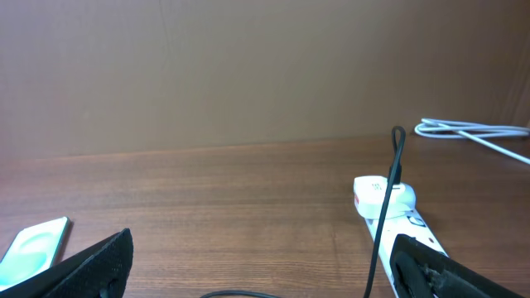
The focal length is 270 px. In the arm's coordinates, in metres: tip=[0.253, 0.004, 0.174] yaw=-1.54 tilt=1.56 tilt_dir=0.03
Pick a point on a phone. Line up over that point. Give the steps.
Phone: at (30, 256)
Spot straight below the gripper: below the image
Gap right in the image ≈ -0.335 m
Gap up in the image ≈ 0.191 m
Image right, in the arm's axes = (cos(yaw), sin(yaw)) = (cos(-1.54), sin(-1.54)) = (0.031, -1.000)
Image up, in the arm's axes = (-sin(yaw), cos(yaw)) = (1.000, 0.031)
Move = gap right × image right + gap up × image up = -0.335 × (0.031, -1.000) + 0.191 × (1.000, 0.031) = (0.181, 0.341) m
Goal = tip + move = (0.253, 0.004) + (0.181, 0.341) = (0.434, 0.345) m
Length of the move = √(0.181² + 0.341²) = 0.386 m
Already lined up (within 0.02 m)? 0.386 ≥ 0.02, so no
